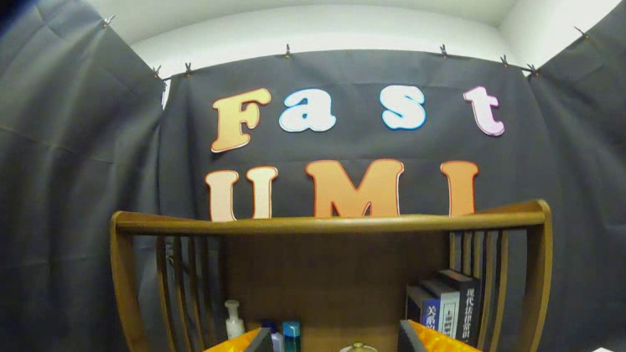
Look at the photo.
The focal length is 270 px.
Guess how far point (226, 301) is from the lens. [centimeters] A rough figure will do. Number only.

63

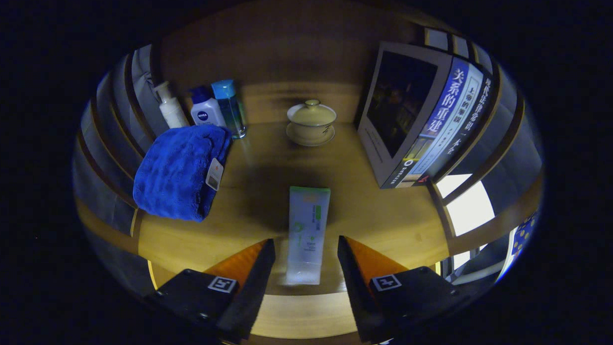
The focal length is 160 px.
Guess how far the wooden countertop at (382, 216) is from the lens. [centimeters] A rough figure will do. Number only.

22

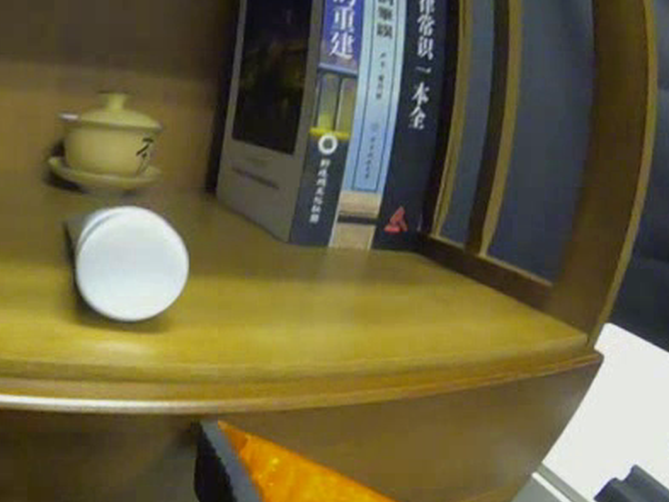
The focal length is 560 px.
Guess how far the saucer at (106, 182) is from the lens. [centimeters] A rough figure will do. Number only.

42

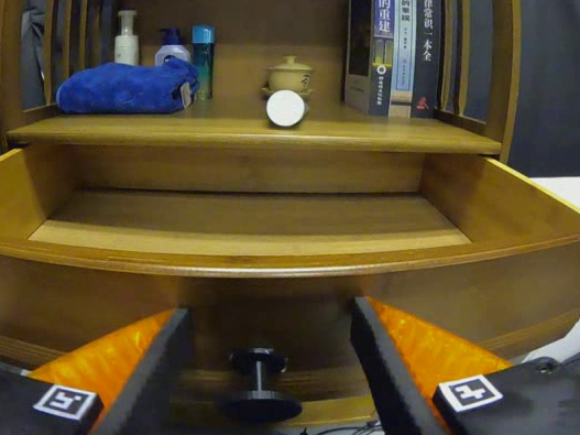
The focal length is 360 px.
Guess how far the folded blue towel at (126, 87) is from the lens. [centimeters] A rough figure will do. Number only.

40

